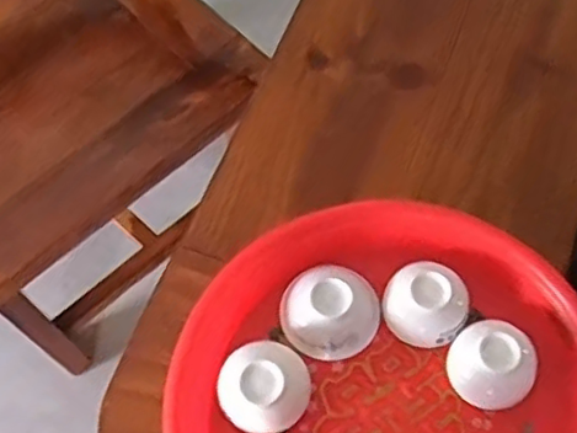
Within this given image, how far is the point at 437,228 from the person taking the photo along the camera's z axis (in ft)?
1.624

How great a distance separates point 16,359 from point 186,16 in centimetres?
55.5

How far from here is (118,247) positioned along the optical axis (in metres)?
1.314

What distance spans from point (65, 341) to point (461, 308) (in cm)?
75.6

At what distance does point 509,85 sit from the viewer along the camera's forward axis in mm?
568

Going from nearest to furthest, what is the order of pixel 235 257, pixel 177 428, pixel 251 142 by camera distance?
1. pixel 177 428
2. pixel 235 257
3. pixel 251 142

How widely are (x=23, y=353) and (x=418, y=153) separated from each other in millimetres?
818

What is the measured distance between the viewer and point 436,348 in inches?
18.78

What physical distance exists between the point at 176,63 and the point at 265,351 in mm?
641

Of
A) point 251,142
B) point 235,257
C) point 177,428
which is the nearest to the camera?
point 177,428

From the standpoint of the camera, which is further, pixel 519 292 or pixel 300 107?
pixel 300 107

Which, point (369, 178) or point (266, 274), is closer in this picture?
point (266, 274)

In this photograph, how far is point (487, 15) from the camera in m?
0.576

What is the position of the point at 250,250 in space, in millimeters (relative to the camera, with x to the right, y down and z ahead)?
(-23, 22, 494)

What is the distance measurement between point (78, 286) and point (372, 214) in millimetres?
895

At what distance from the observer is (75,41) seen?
3.358 ft

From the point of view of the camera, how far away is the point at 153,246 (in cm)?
117.2

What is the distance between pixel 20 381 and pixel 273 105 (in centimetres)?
78.5

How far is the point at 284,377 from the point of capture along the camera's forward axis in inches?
17.14

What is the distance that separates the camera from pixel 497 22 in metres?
0.576

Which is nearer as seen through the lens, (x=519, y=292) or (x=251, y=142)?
(x=519, y=292)

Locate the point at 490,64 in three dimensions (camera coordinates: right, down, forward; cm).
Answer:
(14.9, -11.2, 57.2)

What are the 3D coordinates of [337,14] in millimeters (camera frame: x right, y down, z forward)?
(38, -153, 600)
